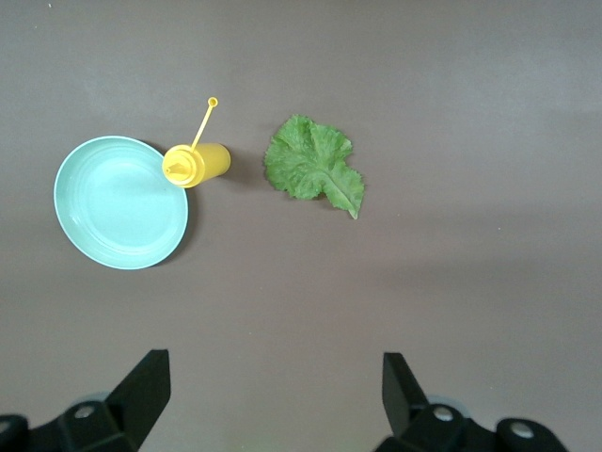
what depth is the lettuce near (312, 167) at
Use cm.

Depth: 53.0 centimeters.

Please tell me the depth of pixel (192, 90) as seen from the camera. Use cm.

About 51.8 centimeters from the camera.

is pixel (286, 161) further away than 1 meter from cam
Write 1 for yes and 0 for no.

0

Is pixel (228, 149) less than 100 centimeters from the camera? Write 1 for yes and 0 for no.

1

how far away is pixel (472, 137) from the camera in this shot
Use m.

Around 0.523 meters.

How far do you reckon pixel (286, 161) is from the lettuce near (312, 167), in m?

roughly 0.039 meters

